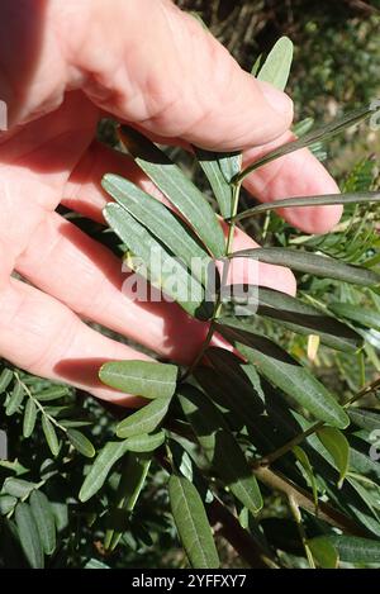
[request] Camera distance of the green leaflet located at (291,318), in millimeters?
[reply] Depth: 359 millimeters.
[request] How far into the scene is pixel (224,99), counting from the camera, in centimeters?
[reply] About 37.8 centimeters from the camera.
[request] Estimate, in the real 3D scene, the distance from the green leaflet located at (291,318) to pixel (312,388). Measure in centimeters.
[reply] About 2.2 centimeters.
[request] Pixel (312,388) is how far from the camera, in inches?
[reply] It's roughly 13.9 inches from the lens.
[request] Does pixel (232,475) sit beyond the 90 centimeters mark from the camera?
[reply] No
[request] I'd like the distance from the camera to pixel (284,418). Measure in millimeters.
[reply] I'd say 370 millimeters.
